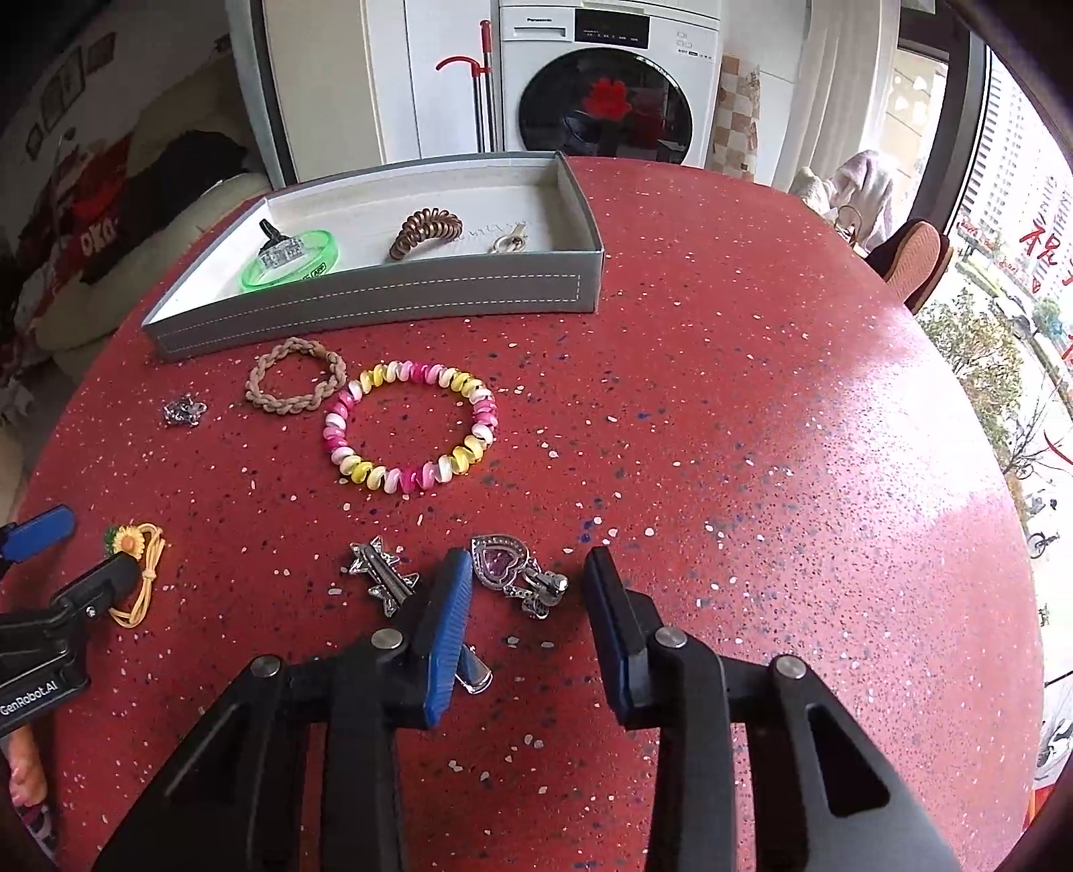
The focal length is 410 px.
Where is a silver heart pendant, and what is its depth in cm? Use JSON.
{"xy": [501, 555], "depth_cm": 13.0}
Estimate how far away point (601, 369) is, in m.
0.180
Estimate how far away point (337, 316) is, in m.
0.193
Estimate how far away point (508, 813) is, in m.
0.086
